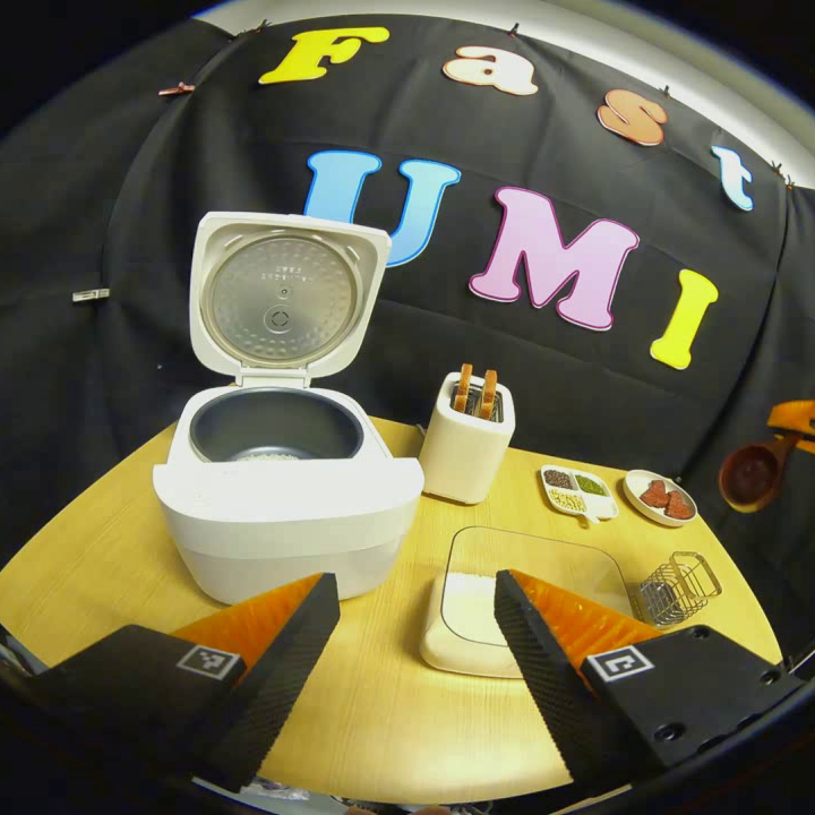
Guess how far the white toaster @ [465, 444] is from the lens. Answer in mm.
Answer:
518 mm
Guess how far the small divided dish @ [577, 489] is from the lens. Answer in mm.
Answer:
647 mm
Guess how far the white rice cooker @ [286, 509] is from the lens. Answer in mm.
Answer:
235 mm
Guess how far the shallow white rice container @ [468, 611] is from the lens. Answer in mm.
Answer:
351 mm
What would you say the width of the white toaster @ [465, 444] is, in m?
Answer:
0.126 m
